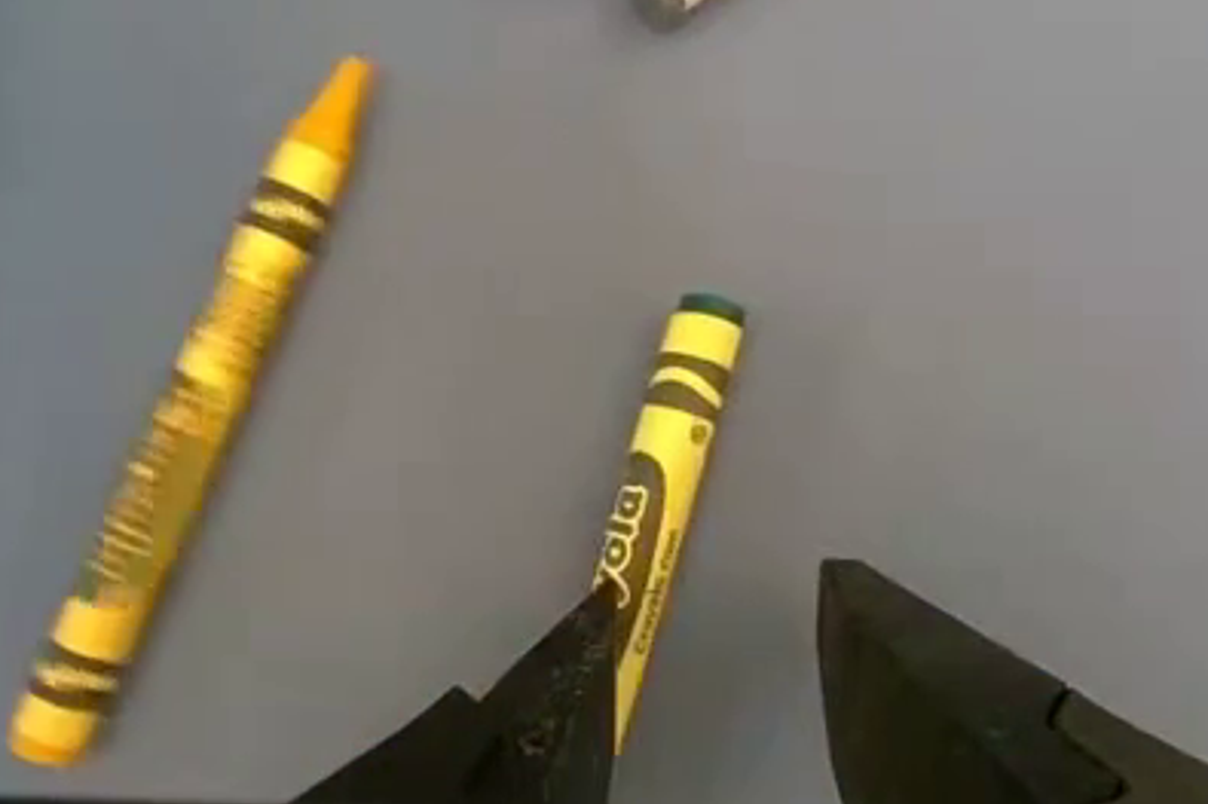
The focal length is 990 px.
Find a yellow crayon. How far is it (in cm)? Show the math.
Position in the image: (87, 652)
Edges: (38, 761), (359, 58)
Span in pixels = sqrt((359 - 38)^2 + (761 - 58)^2) = 773 px
True span: about 9.4 cm
Depth = focal length * true span / span in pixels = 990 * 9.4 / 773 = 12.0 cm
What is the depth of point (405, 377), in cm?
12.3
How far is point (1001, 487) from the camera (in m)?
0.115
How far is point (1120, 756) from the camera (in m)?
0.064
